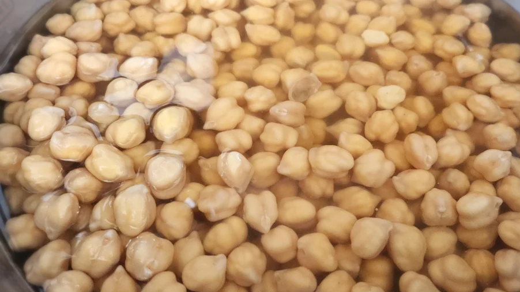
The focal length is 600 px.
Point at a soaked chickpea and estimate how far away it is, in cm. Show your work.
Location: (147, 256)
Opposite edges: (125, 269), (170, 242)
Apparent span = √((170 − 125)² + (269 − 242)²) = 52 px
Physical span ≈ 1.3 cm
Distance from the camera = focal length × physical span / apparent span = 600 × 1.3 / 52 = 15.0 cm
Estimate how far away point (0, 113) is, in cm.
17.6
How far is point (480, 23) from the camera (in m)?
0.201
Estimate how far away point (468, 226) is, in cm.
15.8
